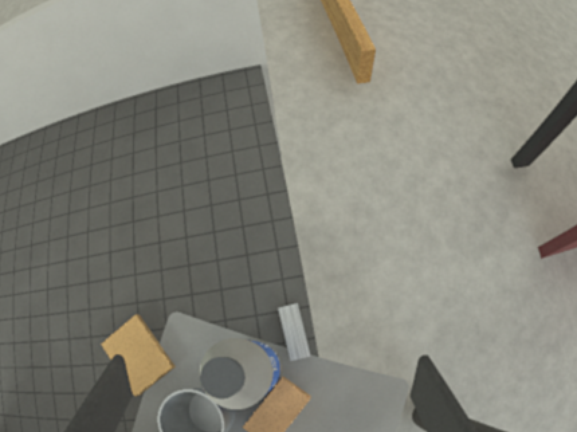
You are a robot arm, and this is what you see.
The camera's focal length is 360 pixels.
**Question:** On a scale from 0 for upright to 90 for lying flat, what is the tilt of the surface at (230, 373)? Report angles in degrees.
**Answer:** around 90 deg

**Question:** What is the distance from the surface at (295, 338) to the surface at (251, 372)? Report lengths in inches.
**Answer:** around 5.1 inches

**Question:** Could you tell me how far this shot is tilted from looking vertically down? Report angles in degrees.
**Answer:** around 21 deg

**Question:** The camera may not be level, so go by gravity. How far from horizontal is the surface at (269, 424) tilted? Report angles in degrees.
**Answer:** around 0 deg

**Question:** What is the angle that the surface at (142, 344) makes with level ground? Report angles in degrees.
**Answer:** around 0 deg

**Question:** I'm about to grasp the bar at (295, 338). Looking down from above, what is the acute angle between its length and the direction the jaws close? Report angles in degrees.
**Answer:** around 77 deg

